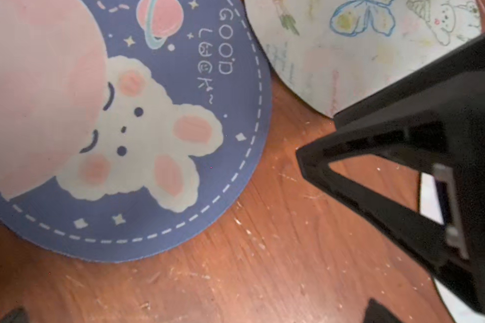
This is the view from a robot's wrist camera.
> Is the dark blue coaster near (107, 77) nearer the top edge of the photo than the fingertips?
Yes.
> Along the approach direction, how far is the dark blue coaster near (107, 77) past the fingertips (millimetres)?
122 mm.
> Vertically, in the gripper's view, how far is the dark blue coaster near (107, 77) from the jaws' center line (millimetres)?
Up: 23 mm.
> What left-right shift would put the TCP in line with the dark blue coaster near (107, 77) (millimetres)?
Left: 52 mm.
